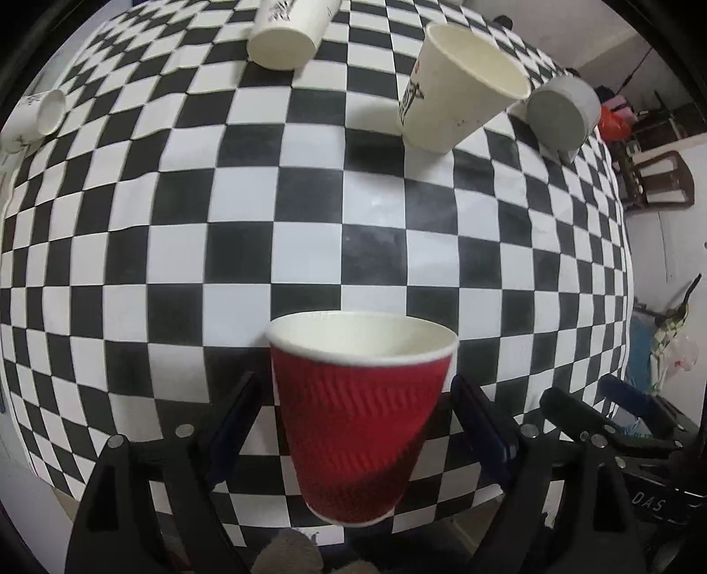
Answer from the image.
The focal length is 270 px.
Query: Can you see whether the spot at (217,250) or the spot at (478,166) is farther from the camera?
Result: spot at (478,166)
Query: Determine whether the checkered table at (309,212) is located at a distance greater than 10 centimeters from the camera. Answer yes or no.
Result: Yes.
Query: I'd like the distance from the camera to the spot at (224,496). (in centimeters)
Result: 16.1
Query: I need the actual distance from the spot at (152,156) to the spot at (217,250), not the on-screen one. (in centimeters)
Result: 11.0
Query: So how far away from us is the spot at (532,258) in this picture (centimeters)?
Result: 22.2
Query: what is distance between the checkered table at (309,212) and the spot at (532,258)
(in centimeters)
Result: 21.0
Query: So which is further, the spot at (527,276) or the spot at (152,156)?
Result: spot at (527,276)
